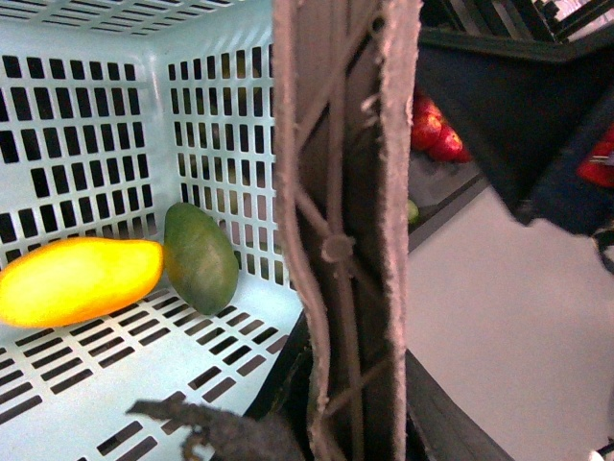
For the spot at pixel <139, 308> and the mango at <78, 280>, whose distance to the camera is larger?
the spot at pixel <139, 308>
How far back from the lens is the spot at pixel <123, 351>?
roughly 26.8 cm
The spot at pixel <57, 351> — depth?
roughly 26.6 cm
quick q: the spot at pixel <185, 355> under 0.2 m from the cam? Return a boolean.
false
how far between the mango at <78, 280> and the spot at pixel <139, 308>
roughly 5.9 cm
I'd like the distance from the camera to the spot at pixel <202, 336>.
roughly 28.6 cm
